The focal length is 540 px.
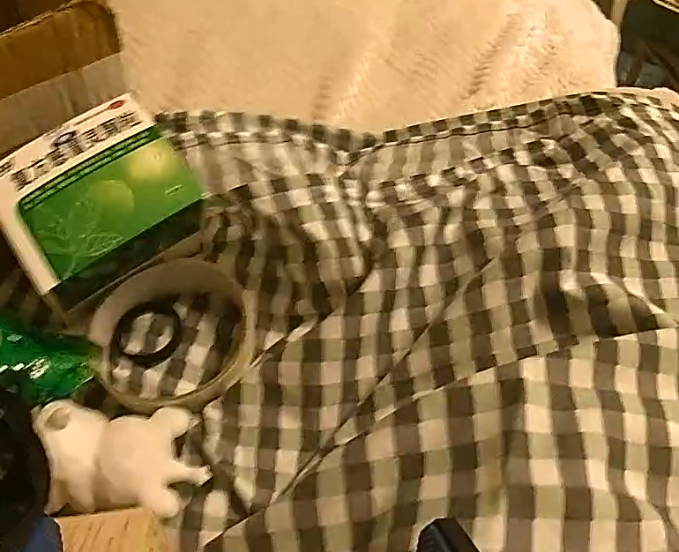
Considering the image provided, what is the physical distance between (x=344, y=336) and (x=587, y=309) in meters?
0.11

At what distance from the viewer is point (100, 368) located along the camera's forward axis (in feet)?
0.83

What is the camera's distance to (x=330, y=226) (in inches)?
10.49

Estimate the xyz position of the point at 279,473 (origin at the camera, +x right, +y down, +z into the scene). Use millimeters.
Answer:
(-25, 85, 221)

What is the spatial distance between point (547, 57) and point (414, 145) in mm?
228

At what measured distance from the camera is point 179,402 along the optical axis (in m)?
0.23

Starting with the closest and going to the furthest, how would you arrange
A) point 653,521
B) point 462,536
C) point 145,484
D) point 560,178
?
point 462,536, point 653,521, point 145,484, point 560,178

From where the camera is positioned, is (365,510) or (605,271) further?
(605,271)

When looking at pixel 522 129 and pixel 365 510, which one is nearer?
pixel 365 510

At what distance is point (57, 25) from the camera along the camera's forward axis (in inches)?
8.75

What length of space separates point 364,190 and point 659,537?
225 mm

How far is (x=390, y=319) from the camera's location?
248mm

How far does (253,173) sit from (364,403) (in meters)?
0.16

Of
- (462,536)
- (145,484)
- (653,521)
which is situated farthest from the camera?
(145,484)

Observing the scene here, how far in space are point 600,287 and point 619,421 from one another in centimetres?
6.9

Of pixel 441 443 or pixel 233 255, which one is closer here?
pixel 441 443

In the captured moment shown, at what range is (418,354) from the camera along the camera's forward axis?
22.5 cm

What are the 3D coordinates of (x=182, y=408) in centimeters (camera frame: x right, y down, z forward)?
(-7.1, 6.0, 23.4)

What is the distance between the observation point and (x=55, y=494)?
0.609 ft

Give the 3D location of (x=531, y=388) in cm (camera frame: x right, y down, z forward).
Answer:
(6.5, 3.5, 17.0)

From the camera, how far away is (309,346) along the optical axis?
0.786ft

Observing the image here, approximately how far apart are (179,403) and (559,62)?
455 millimetres

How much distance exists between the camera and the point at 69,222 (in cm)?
22.4
